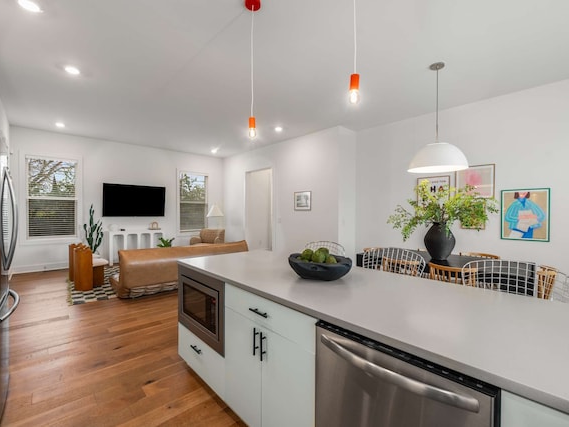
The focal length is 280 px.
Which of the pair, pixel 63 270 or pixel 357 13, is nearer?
pixel 357 13

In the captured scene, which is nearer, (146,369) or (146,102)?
(146,369)

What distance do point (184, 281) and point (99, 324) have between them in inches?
65.0

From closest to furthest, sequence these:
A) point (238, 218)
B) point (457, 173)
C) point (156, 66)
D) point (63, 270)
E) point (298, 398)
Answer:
point (298, 398) < point (156, 66) < point (457, 173) < point (63, 270) < point (238, 218)

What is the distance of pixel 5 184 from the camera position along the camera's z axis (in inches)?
66.7

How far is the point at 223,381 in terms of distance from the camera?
5.66ft

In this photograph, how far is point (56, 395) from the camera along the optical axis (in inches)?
75.3

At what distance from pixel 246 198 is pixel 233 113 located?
301cm

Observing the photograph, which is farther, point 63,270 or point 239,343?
point 63,270

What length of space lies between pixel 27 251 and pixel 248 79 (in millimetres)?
5464

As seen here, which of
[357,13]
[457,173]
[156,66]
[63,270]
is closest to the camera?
[357,13]

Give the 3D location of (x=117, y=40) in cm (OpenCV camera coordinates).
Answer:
(-151, -157, 256)

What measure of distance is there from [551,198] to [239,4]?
154 inches

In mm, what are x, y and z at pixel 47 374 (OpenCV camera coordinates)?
(-1792, 1219, 2148)

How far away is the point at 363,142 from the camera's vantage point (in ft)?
16.9

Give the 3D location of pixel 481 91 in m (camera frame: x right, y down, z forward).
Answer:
(2.47, -1.53, 3.46)

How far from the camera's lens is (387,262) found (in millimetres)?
2783

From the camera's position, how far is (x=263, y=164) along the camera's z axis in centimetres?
656

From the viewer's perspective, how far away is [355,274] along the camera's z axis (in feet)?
5.83

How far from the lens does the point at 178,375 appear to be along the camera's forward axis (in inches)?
84.3

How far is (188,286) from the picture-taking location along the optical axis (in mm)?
2091

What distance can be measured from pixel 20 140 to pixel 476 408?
7334mm

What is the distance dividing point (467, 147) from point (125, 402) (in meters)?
4.66
